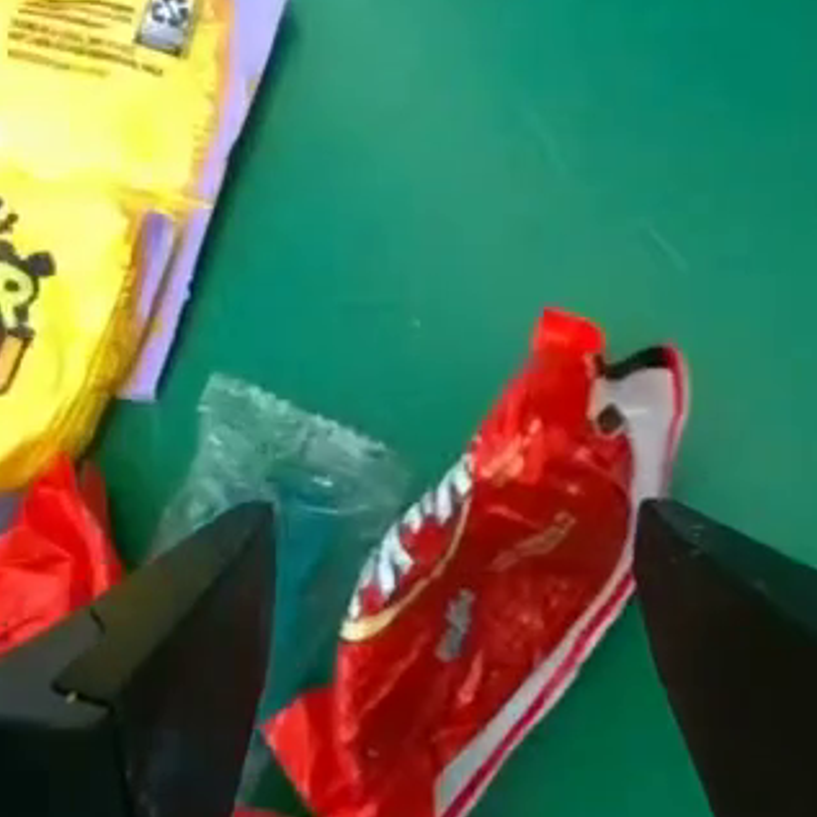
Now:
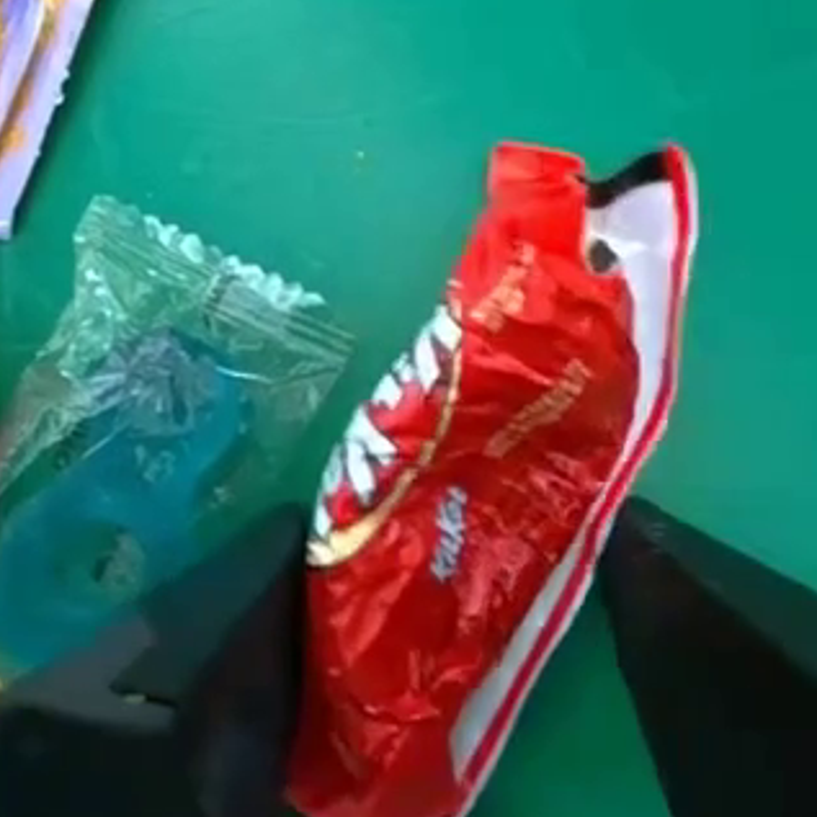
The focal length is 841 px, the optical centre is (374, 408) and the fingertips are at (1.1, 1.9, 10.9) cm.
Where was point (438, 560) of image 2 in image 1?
[443, 646]
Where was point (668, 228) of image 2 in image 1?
[667, 401]
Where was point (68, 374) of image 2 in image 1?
[194, 516]
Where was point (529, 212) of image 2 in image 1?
[546, 387]
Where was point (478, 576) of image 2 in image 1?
[476, 660]
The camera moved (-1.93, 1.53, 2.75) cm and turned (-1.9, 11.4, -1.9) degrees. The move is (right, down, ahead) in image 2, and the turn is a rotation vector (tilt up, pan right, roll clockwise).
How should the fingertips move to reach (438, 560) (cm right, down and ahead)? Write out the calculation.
Match in image 1: (443, 646)
Lens distortion: small
With the camera's turn undone = (443, 646) rotated by (1.9, -11.4, 1.9) degrees = (268, 616)
Disparity in x = 268 - 438 = -170 px
Pixels from centre = 268 - 374 = -106 px
Depth = (focal length * move right - pixels from centre * move ahead) / disparity = (841 * (-1.93) - (-106) * 2.75) / (-170) = (-1623.13 - (-291.5)) / (-170) = -1331.63 / (-170) = 7.8 cm
Right of the camera = (x - centre x) * depth / focal length = (438 - 374) * 7.8 / 841 = 0.6 cm
Down from the camera = (y - centre y) * depth / focal length = (560 - 408) * 7.8 / 841 = 1.4 cm
From the fingertips = (right, down, depth) - fingertips = (0.6, 1.4, 7.8) - (1.1, 1.9, 10.9) = (-0.5, -0.5, -3.1) cm
If I closed now, would that point be between the fingertips? maybe
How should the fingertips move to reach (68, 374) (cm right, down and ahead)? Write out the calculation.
Match in image 1: (194, 516)
Lens distortion: small
With the camera's turn undone = (194, 516) rotated by (1.9, -11.4, 1.9) degrees = (6, 485)
Disparity in y = 485 - 374 = 111 px
Pixels from centre = 485 - 408 = 77 px
Depth = (focal length * move down - pixels from centre * move ahead) / disparity = (841 * 1.53 - 77 * 2.75) / 111 = (1286.73 - 211.75) / 111 = 1074.98 / 111 = 9.7 cm
Right of the camera = (x - centre x) * depth / focal length = (68 - 374) * 9.7 / 841 = -3.5 cm
Down from the camera = (y - centre y) * depth / focal length = (374 - 408) * 9.7 / 841 = -0.4 cm
From the fingertips = (right, down, depth) - fingertips = (-3.5, -0.4, 9.7) - (1.1, 1.9, 10.9) = (-4.6, -2.3, -1.2) cm
If I closed now, would that point be between the fingertips? no
